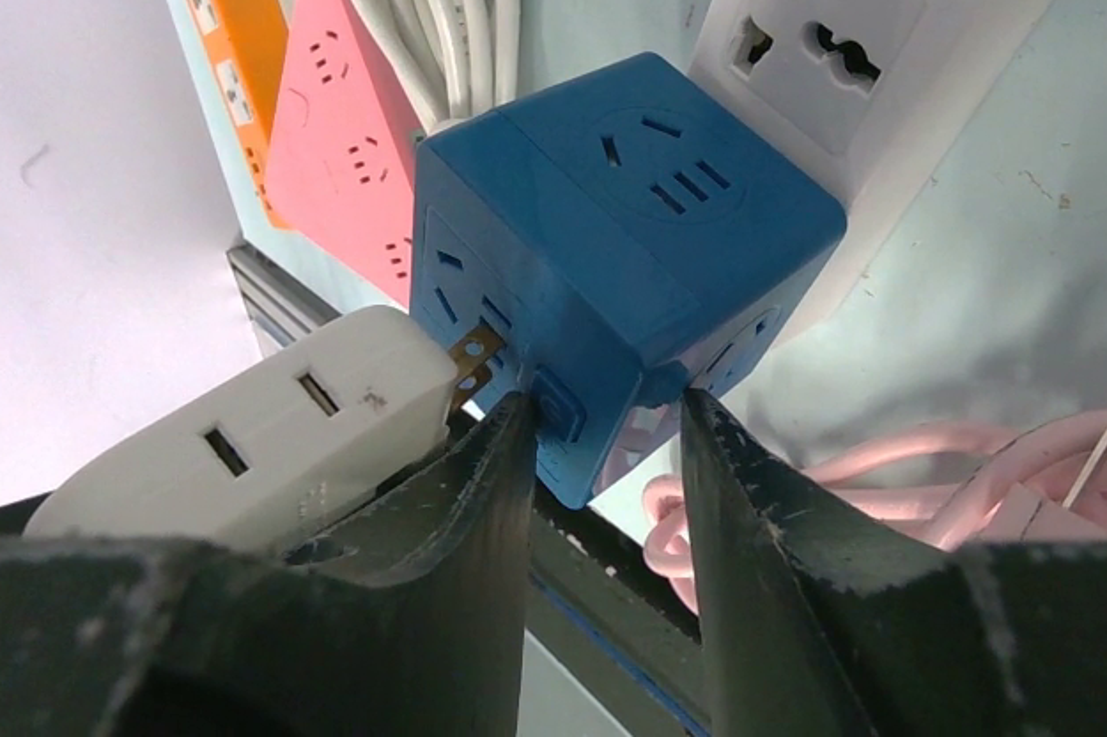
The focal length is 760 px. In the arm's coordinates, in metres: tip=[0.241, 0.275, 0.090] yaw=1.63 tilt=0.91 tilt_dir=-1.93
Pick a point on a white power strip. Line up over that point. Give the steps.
White power strip: at (822, 11)
Spot straight below the gripper: (814, 293)
Gap right in the image ≈ 0.005 m
Gap up in the image ≈ 0.068 m
Image right, in the arm's axes = (cos(yaw), sin(yaw)) = (cos(1.63), sin(1.63)) = (-0.059, 0.998)
Image up, in the arm's axes = (-sin(yaw), cos(yaw)) = (-0.998, -0.059)
Move = gap right * image right + gap up * image up = 0.005 * (-0.059, 0.998) + 0.068 * (-0.998, -0.059) = (-0.068, 0.001) m
Target = tip + move = (0.241, 0.275) + (-0.068, 0.001) = (0.173, 0.276) m
Length of the move = sqrt((-0.068)^2 + 0.001^2) = 0.068 m
Lined up to begin with (within 0.02 m)? 0.068 >= 0.02, so no
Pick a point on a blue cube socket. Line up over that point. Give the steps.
Blue cube socket: at (638, 225)
Spot straight below the gripper: (814, 293)
Gap right in the image ≈ 0.002 m
Gap up in the image ≈ 0.037 m
Image right, in the arm's axes = (cos(yaw), sin(yaw)) = (cos(1.63), sin(1.63)) = (-0.059, 0.998)
Image up, in the arm's axes = (-sin(yaw), cos(yaw)) = (-0.998, -0.059)
Move = gap right * image right + gap up * image up = 0.002 * (-0.059, 0.998) + 0.037 * (-0.998, -0.059) = (-0.037, 0.000) m
Target = tip + move = (0.241, 0.275) + (-0.037, 0.000) = (0.204, 0.275) m
Length of the move = sqrt((-0.037)^2 + 0.000^2) = 0.037 m
Lined up to begin with (within 0.02 m)? 0.037 >= 0.02, so no
